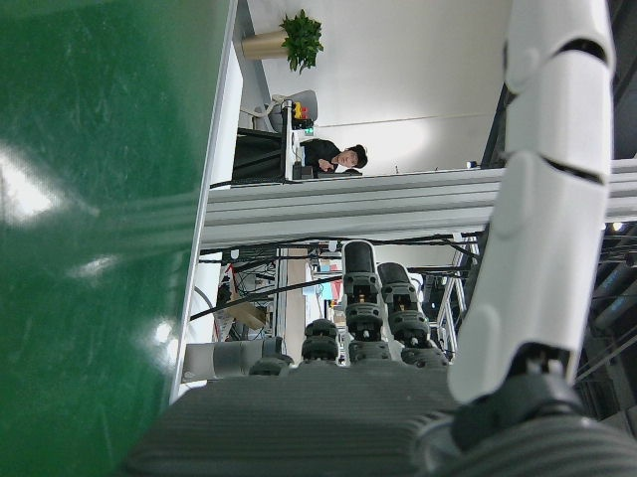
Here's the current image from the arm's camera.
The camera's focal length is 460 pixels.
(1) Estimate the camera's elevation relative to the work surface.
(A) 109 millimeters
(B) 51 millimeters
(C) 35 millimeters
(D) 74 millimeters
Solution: A
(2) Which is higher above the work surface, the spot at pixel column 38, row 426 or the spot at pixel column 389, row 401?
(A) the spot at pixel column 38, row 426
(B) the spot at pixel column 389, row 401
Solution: B
